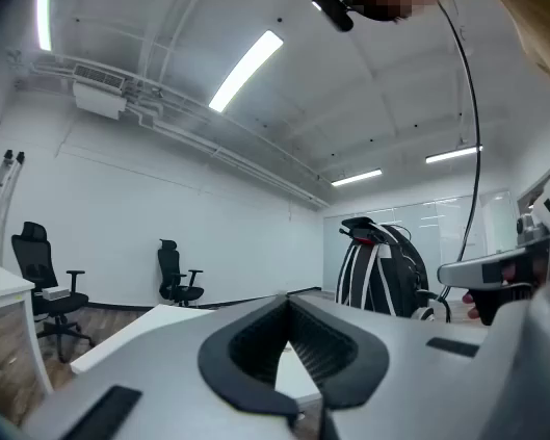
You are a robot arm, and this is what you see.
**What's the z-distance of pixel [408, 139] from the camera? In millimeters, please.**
2679 millimeters

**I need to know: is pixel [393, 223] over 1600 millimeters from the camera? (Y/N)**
Y

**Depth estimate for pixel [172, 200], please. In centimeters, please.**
238.3 centimeters

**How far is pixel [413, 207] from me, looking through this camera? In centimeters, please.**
314.4 centimeters

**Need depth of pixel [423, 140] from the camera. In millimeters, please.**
2602 millimeters

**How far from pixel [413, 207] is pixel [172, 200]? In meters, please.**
5.265 meters

